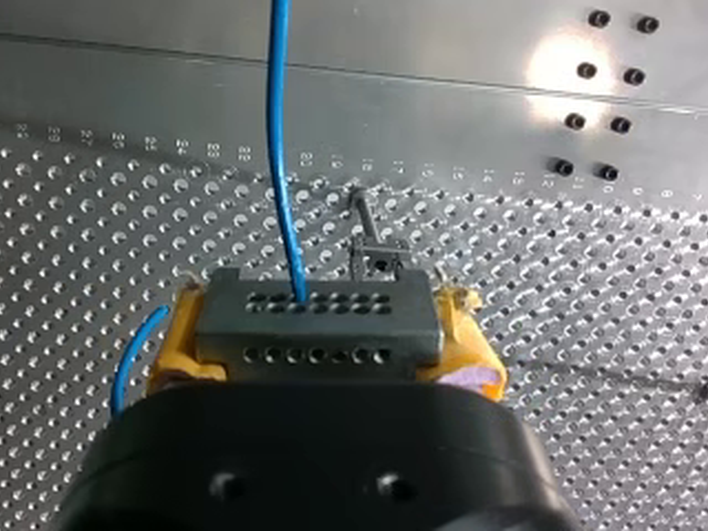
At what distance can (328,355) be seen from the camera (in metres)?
0.122

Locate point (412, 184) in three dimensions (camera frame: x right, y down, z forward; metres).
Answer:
(0.039, -0.053, 0.445)

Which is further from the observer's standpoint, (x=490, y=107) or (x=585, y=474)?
(x=585, y=474)

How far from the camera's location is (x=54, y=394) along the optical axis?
480 mm

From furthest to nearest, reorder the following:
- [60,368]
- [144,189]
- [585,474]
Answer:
[585,474]
[60,368]
[144,189]

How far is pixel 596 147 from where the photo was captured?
0.445 metres

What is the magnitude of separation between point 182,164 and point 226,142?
3.3 cm

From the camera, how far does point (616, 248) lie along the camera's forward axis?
471 mm

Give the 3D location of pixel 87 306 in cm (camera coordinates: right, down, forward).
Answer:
(-18.7, 2.9, 45.8)

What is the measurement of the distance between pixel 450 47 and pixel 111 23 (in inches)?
8.08

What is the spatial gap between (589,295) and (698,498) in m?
0.214

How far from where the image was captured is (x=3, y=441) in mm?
493

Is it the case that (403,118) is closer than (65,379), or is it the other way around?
(403,118)

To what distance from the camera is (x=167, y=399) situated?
87 mm

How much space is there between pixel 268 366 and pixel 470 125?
0.342 meters

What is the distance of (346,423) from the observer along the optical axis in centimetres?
8.4

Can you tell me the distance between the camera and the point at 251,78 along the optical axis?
41.5cm

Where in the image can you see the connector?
(315, 321)
